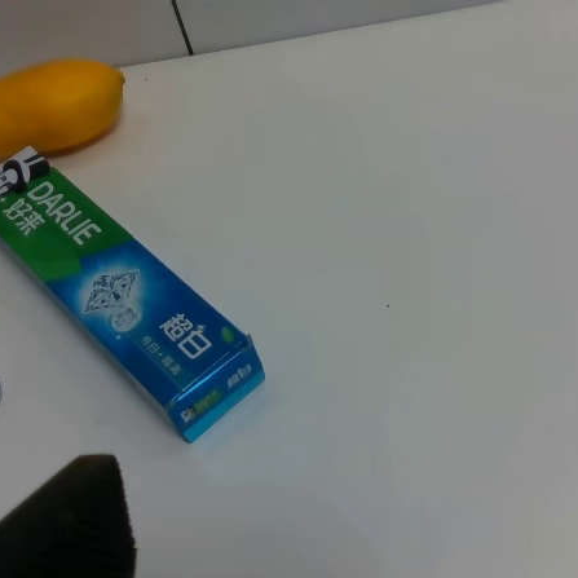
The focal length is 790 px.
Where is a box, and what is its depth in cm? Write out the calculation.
Location: (173, 343)
Endpoints: (75, 319), (147, 252)
Span in pixels = sqrt((147 - 75)^2 + (319 - 252)^2) = 98 px
Real span: about 5.5 cm
Distance = focal length * real span / span in pixels = 790 * 5.5 / 98 = 44.3 cm
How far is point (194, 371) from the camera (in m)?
0.405
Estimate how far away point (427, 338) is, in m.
0.451
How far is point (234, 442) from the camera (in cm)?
42.6
